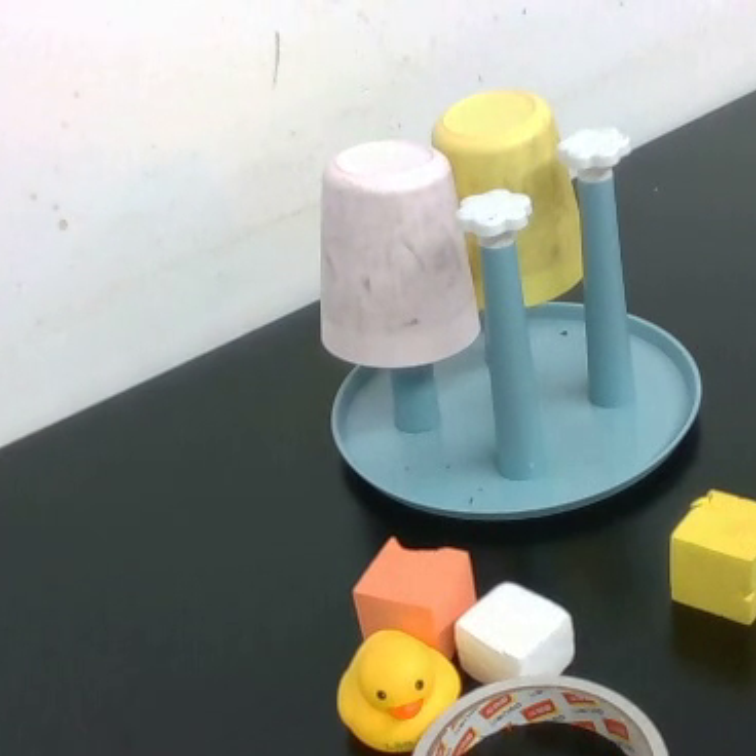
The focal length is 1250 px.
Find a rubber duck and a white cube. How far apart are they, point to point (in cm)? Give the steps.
Rubber duck: at (397, 683), depth ≈ 46.7 cm
White cube: at (516, 635), depth ≈ 48.4 cm
Difference across the image ≈ 4.8 cm
Depth difference = 48.4 − 46.7 = 1.7 cm
Straight-line distance = √(difference across the image² + depth difference²) = √(4.8² + 1.7²) = 5.1 cm
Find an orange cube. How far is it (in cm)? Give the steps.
Pixel: (416, 594)
Edges: (358, 581), (470, 607)
Size in pixels = √((470 − 358)² + (607 − 581)²) = 115 px
Physical size ≈ 4.7 cm
Depth = focal length × physical size ÷ size in pixels = 1250 × 4.7 ÷ 115 = 51.1 cm
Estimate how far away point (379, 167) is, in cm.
56.4
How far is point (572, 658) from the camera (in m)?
0.50
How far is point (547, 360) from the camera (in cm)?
70.0
